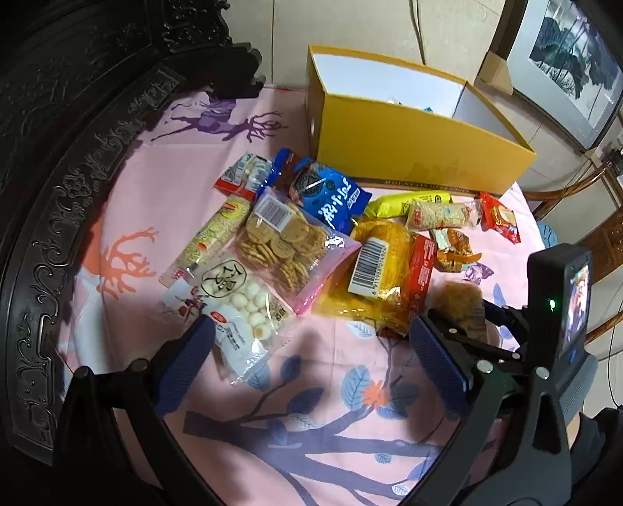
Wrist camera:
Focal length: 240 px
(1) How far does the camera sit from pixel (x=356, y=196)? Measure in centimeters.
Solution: 26.1
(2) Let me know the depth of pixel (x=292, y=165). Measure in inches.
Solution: 9.8
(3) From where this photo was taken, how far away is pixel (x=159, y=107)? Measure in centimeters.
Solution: 27.8
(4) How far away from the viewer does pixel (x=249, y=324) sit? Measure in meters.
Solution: 0.166
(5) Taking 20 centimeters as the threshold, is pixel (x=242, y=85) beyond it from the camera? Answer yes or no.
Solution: Yes
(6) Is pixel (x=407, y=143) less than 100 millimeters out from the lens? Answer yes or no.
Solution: No
